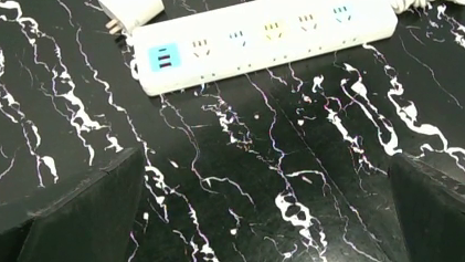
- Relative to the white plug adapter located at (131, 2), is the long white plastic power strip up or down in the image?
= down
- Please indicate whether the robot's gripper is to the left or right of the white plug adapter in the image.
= right
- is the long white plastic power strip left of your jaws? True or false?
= true
